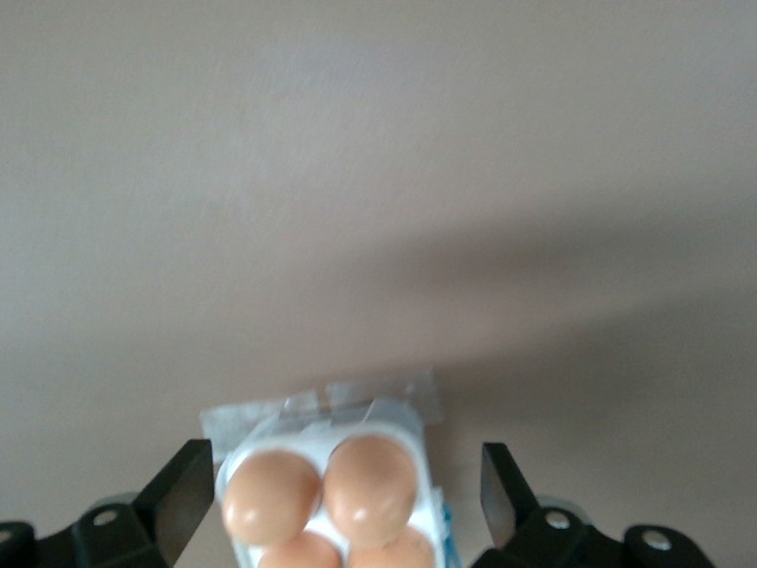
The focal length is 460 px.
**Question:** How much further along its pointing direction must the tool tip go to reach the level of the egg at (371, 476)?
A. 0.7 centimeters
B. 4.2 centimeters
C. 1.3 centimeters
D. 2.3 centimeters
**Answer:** D

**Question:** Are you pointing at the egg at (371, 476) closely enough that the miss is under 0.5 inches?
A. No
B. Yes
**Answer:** A

